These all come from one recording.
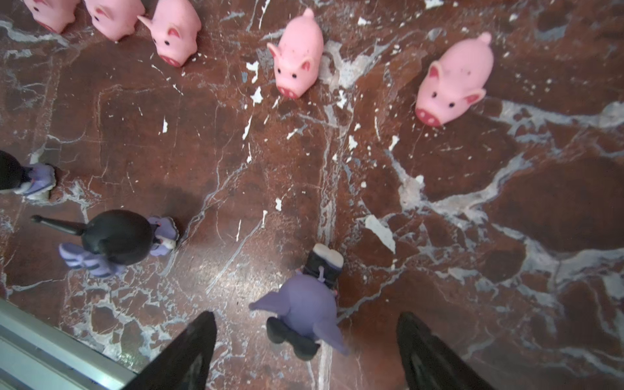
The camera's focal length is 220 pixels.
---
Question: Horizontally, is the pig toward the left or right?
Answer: Right

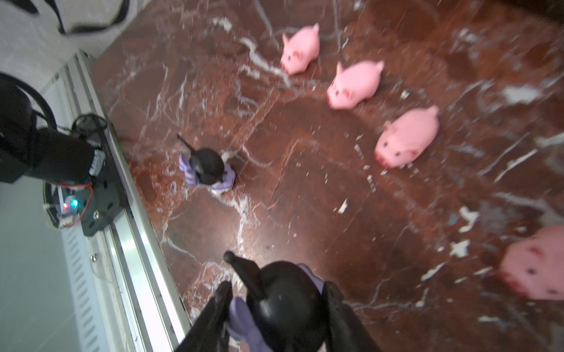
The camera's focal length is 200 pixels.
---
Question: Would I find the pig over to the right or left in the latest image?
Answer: Right

